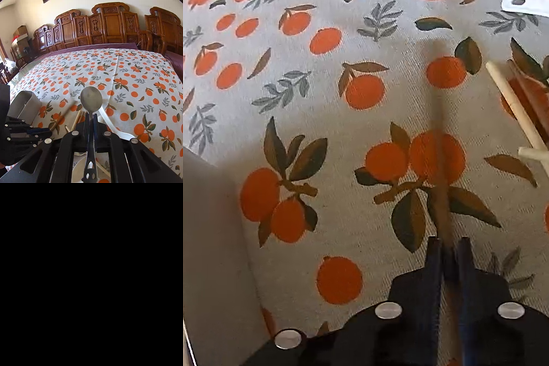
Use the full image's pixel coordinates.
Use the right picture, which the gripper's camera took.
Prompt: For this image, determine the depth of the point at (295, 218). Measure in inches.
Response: Estimated at 5.9in.

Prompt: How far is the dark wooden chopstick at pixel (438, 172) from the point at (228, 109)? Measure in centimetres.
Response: Straight line: 13.3cm.

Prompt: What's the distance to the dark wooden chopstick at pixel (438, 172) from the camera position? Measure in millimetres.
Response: Around 139mm.

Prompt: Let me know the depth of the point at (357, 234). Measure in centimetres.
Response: Maybe 13.9cm.

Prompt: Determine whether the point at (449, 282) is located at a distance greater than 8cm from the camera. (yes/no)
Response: Yes

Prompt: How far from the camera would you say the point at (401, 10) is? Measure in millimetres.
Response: That's 180mm.

